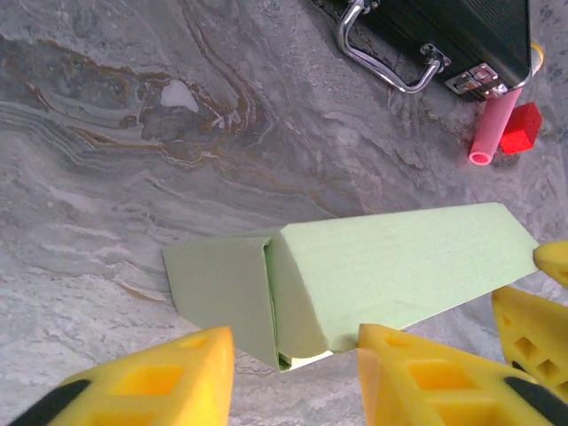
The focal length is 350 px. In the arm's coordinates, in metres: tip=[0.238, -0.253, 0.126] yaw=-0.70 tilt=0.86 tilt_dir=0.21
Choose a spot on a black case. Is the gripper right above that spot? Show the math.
Black case: pixel (480, 37)
Where the gripper would land: (236, 330)
Offset right in the image: about 0.224 m
Offset up in the image: about 0.220 m
Image right, in the arm's axes = (cos(yaw), sin(yaw)) = (cos(-0.70), sin(-0.70)) = (0.765, -0.644)
Image up, in the arm's axes = (-sin(yaw), cos(yaw)) = (0.644, 0.765)
Move = offset right * image right + offset up * image up = 0.224 * (0.765, -0.644) + 0.220 * (0.644, 0.765) = (0.313, 0.024) m
Goal = tip + move = (0.238, -0.253) + (0.313, 0.024) = (0.551, -0.229) m
Distance to move = sqrt(0.313^2 + 0.024^2) = 0.314 m
Lined up (within 0.02 m)? 0.314 >= 0.02, so no
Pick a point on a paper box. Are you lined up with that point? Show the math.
Paper box: pixel (295, 287)
Where the gripper would land: (236, 330)
Offset right in the image: about 0.003 m
Offset up in the image: about 0.015 m
Image right, in the arm's axes = (cos(yaw), sin(yaw)) = (cos(-0.70), sin(-0.70)) = (0.765, -0.644)
Image up, in the arm's axes = (-sin(yaw), cos(yaw)) = (0.644, 0.765)
Move = offset right * image right + offset up * image up = 0.003 * (0.765, -0.644) + 0.015 * (0.644, 0.765) = (0.012, 0.010) m
Goal = tip + move = (0.238, -0.253) + (0.012, 0.010) = (0.250, -0.243) m
Distance to move = sqrt(0.012^2 + 0.010^2) = 0.016 m
Lined up (within 0.02 m)? 0.016 < 0.02, so yes
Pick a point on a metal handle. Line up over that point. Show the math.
Metal handle: pixel (437, 61)
Where the gripper would land: (236, 330)
Offset right in the image: about 0.206 m
Offset up in the image: about 0.207 m
Image right, in the arm's axes = (cos(yaw), sin(yaw)) = (cos(-0.70), sin(-0.70)) = (0.765, -0.644)
Image up, in the arm's axes = (-sin(yaw), cos(yaw)) = (0.644, 0.765)
Move = offset right * image right + offset up * image up = 0.206 * (0.765, -0.644) + 0.207 * (0.644, 0.765) = (0.291, 0.026) m
Goal = tip + move = (0.238, -0.253) + (0.291, 0.026) = (0.529, -0.227) m
Distance to move = sqrt(0.291^2 + 0.026^2) = 0.292 m
Lined up before the move (within 0.02 m)? 0.292 >= 0.02, so no
